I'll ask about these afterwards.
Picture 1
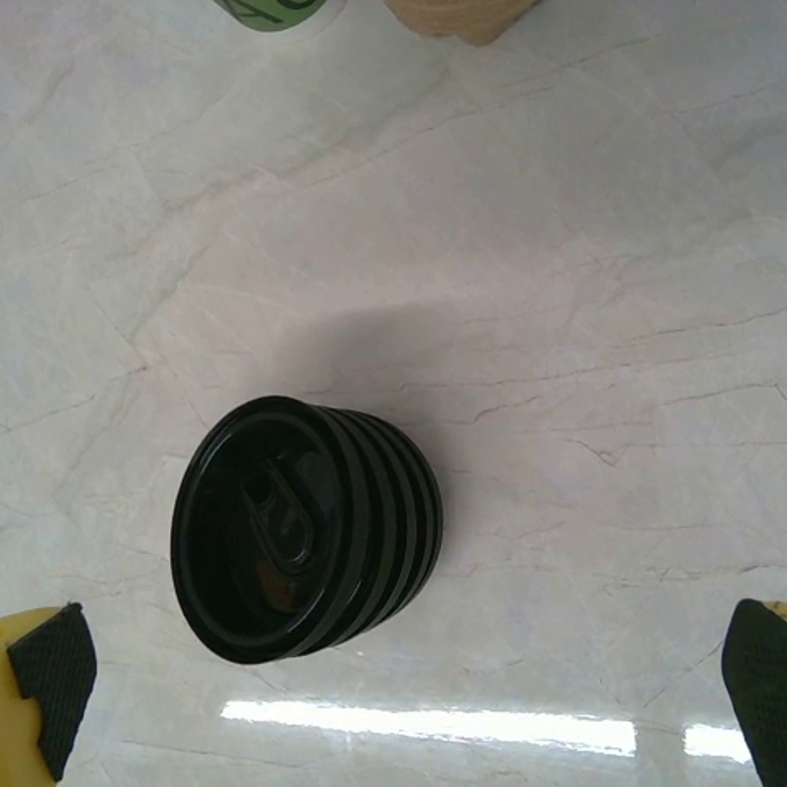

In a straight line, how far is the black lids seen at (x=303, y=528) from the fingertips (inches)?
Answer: 5.6 in
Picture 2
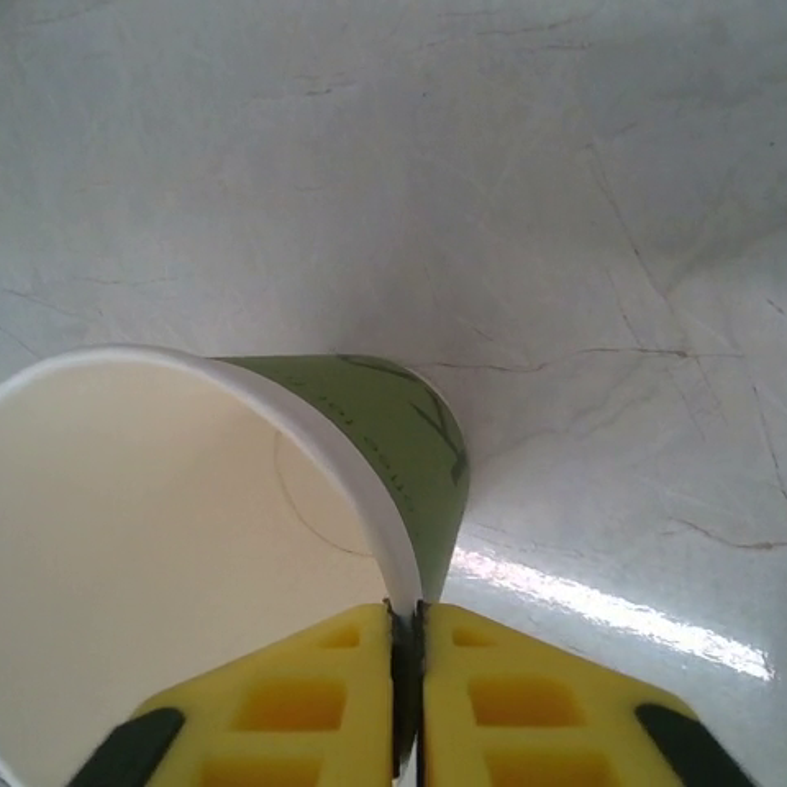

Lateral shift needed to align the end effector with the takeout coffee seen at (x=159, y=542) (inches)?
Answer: left by 2.2 in
